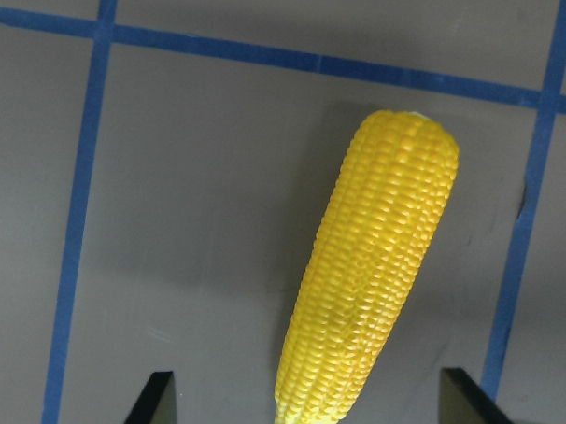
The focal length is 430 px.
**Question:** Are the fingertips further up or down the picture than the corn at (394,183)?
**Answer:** Down

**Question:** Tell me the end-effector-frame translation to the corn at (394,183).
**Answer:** Right by 4.1 centimetres; up by 7.2 centimetres; forward by 3.1 centimetres

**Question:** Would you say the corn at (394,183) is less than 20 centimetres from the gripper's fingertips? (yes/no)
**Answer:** Yes

